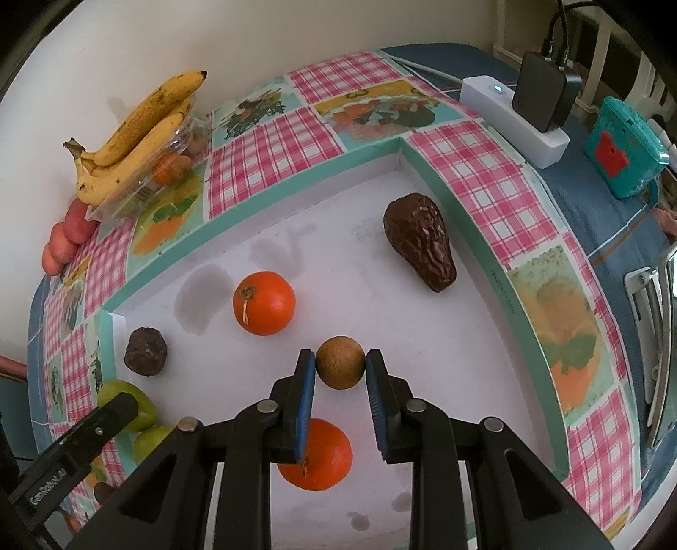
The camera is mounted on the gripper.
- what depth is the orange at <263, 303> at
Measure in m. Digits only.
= 0.131
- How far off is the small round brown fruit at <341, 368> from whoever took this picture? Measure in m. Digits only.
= 0.119
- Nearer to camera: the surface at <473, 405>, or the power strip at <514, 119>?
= surface at <473, 405>
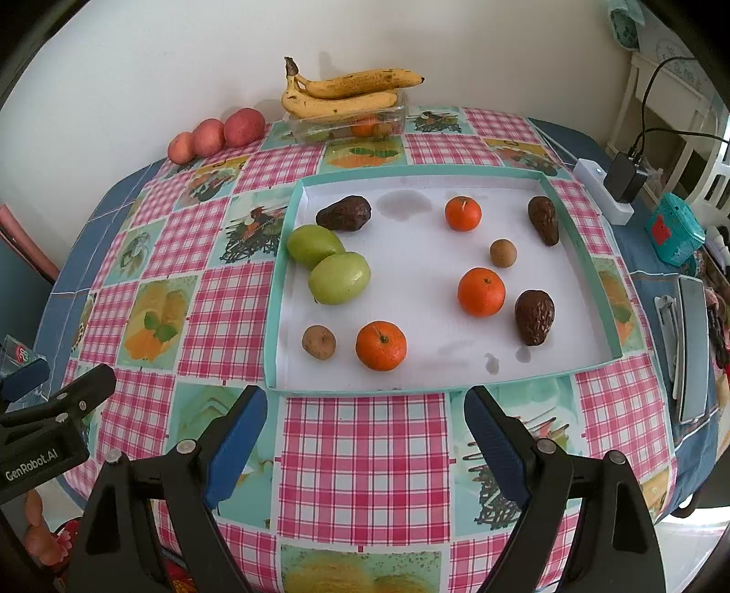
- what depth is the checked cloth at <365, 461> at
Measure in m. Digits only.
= 0.182
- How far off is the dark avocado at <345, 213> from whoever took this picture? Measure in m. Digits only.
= 0.252
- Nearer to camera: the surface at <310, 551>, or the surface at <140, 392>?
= surface at <310, 551>
